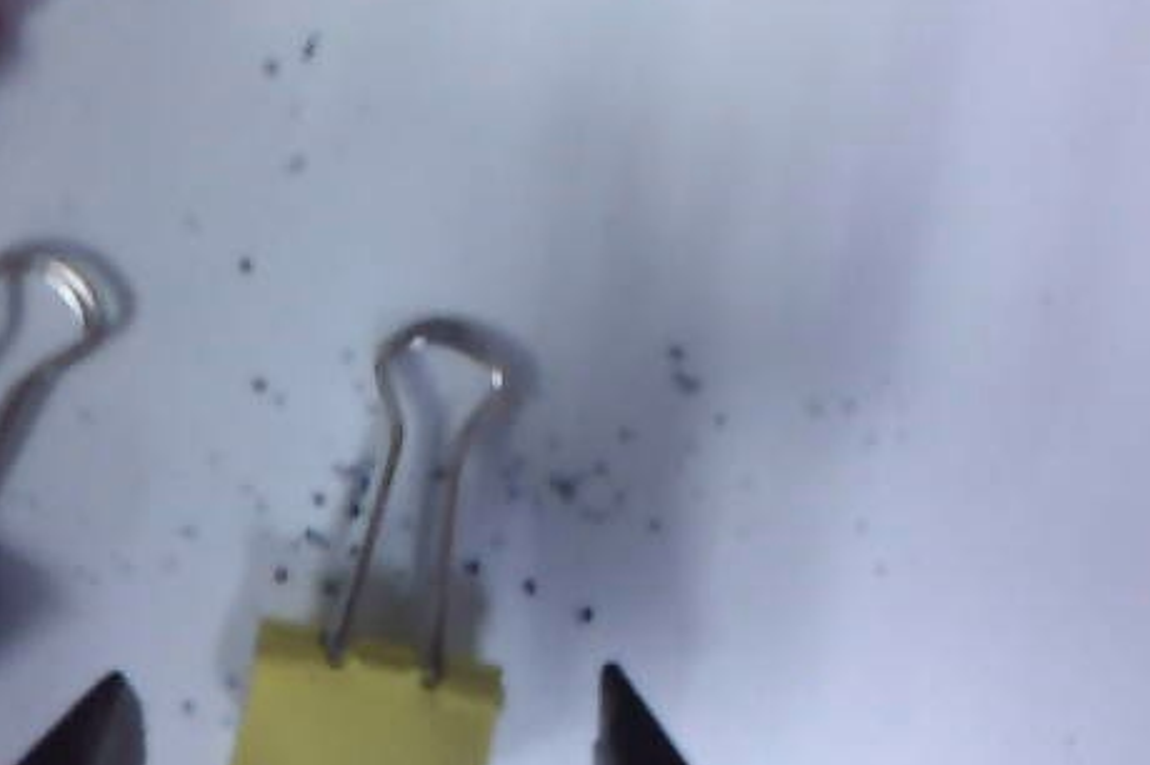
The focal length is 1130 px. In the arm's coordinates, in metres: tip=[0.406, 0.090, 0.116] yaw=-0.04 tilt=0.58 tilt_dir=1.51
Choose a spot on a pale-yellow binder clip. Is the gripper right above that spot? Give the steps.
Pale-yellow binder clip: at (363, 731)
Spot straight below the gripper: (402, 591)
Gap right in the image ~ -0.003 m
Gap up in the image ~ -0.011 m
Image right, in the arm's axes = (cos(yaw), sin(yaw)) = (cos(-0.04), sin(-0.04)) = (0.999, -0.040)
Image up, in the arm's axes = (-sin(yaw), cos(yaw)) = (0.040, 0.999)
Move = gap right * image right + gap up * image up = -0.003 * (0.999, -0.040) + (-0.011) * (0.040, 0.999) = (-0.003, -0.011) m
Goal = tip + move = (0.406, 0.090) + (-0.003, -0.011) = (0.403, 0.079) m
Distance to move = sqrt((-0.003)**2 + (-0.011)**2) = 0.011 m
Lined up (within 0.02 m)? 0.011 < 0.02, so yes
